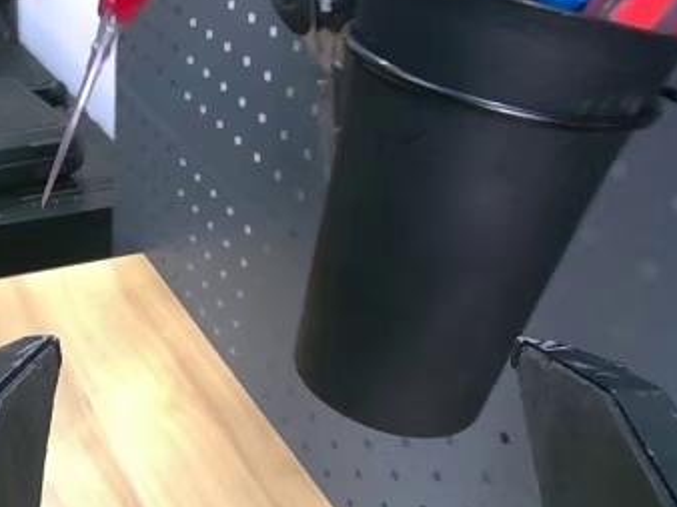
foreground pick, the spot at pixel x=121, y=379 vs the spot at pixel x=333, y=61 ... The spot at pixel x=333, y=61
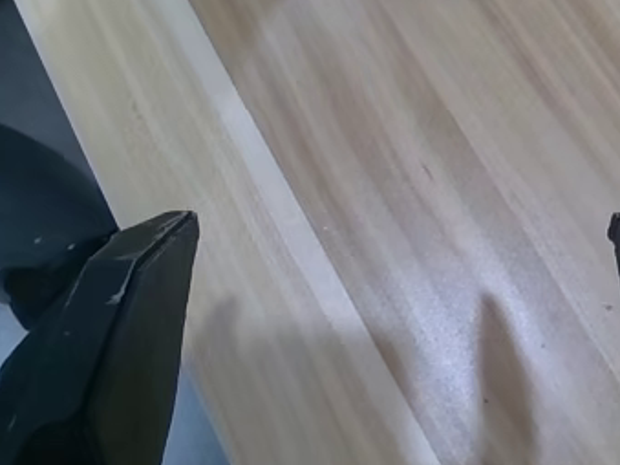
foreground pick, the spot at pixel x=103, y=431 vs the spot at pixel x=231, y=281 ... The spot at pixel x=103, y=431
